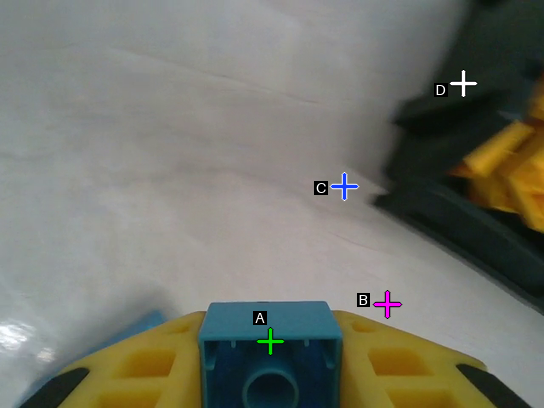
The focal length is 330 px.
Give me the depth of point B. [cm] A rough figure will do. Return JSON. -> {"result_cm": 19}
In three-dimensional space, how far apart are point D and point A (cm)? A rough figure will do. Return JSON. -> {"result_cm": 14}
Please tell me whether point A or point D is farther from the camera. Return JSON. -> {"result": "point D"}
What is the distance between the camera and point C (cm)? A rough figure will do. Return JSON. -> {"result_cm": 18}
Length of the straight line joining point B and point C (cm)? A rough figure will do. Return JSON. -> {"result_cm": 7}
